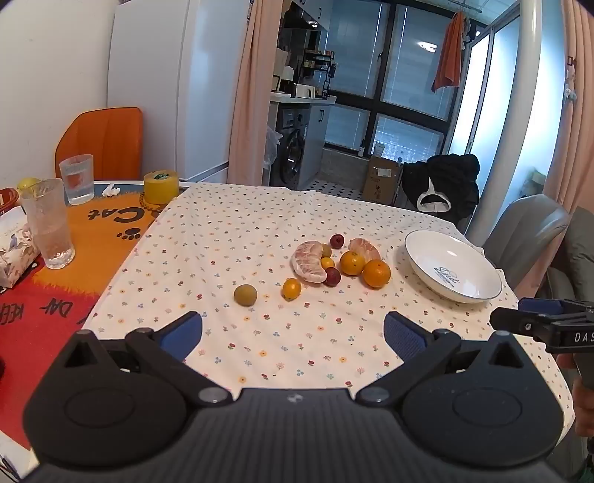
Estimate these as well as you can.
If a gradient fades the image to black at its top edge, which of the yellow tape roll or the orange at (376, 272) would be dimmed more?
the yellow tape roll
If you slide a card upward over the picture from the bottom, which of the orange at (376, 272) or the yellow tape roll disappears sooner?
the orange
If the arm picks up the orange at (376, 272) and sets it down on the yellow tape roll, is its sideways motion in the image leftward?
yes
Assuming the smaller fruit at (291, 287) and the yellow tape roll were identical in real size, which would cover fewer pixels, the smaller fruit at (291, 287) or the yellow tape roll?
the yellow tape roll
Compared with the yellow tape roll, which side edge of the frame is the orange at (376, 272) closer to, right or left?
right
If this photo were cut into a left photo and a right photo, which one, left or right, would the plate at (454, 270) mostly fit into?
right
